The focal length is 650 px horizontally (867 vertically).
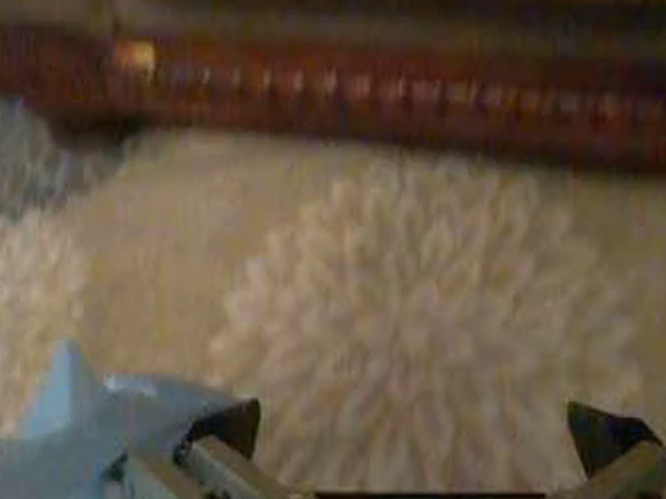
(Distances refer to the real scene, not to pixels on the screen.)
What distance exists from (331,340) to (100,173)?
41.9 cm

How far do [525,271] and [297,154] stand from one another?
1.108ft

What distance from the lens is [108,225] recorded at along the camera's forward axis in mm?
861

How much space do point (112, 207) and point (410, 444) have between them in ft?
1.60

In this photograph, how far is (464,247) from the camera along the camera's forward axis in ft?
2.38

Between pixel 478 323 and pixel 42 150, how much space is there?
0.67m

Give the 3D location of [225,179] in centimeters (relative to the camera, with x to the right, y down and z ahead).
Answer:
(-14.1, -7.0, 87.5)

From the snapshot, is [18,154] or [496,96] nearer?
[496,96]

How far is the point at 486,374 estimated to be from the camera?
0.63m

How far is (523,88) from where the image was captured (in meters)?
0.66

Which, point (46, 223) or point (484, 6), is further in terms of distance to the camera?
point (46, 223)

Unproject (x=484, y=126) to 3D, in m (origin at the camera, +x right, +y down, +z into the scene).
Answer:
(0.167, -0.101, 0.695)

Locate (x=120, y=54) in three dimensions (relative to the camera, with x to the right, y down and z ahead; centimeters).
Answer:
(-26.1, -18.1, 80.9)

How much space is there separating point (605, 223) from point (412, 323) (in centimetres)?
22.9

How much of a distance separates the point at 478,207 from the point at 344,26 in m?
0.22

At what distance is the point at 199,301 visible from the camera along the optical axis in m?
0.77

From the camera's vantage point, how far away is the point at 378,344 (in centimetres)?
68.3

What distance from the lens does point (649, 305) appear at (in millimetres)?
630

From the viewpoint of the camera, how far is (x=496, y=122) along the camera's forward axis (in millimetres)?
688

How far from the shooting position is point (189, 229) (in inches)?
32.91

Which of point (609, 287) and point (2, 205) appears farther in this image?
point (2, 205)
